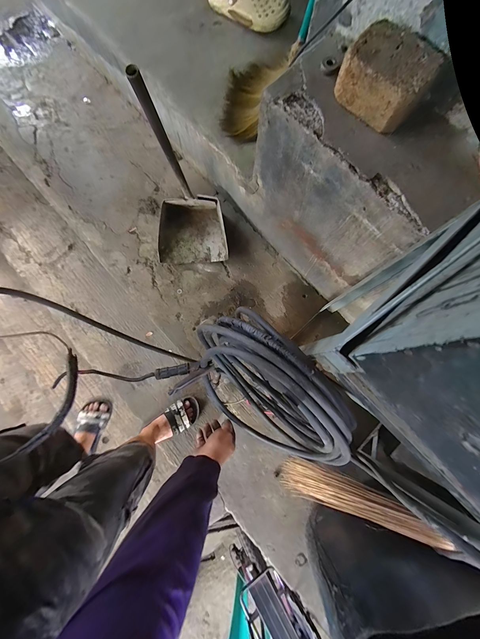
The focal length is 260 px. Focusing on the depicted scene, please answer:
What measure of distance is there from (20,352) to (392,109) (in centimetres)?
176.7

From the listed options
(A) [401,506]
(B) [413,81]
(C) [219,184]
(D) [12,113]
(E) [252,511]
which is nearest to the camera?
(B) [413,81]

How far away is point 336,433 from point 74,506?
1.520 feet

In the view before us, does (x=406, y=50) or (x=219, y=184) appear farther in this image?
(x=219, y=184)

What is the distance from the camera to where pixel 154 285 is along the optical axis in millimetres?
975

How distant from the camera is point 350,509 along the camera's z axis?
26.25 inches

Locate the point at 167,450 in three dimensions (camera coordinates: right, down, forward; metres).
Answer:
(-0.295, 0.538, 1.060)

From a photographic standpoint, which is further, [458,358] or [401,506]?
[401,506]

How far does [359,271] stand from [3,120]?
62.03 inches

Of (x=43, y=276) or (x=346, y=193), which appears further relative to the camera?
(x=43, y=276)

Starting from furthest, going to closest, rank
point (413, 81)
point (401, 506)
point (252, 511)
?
point (252, 511) → point (401, 506) → point (413, 81)

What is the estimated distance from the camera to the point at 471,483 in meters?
0.277

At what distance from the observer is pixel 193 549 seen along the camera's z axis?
0.330 meters

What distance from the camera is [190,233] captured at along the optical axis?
1.015 meters

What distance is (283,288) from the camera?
0.978 meters

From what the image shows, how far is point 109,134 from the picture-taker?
108.0 centimetres

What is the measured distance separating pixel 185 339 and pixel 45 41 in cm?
152.2

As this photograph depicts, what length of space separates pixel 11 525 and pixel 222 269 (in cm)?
83.1

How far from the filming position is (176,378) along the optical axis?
1.131m

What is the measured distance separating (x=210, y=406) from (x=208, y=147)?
3.245 feet

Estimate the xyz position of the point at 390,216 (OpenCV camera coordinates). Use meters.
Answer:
(0.297, -0.203, 0.509)

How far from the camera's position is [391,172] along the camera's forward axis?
0.498 meters

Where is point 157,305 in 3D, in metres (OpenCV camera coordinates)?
(-0.305, -0.054, 0.964)
